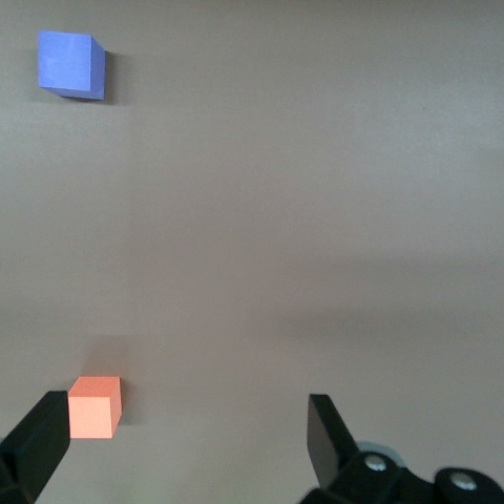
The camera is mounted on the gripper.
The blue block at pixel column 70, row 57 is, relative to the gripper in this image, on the left.
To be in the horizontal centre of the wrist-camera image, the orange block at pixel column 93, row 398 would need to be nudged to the right.
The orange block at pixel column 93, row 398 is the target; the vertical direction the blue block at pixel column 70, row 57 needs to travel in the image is down.
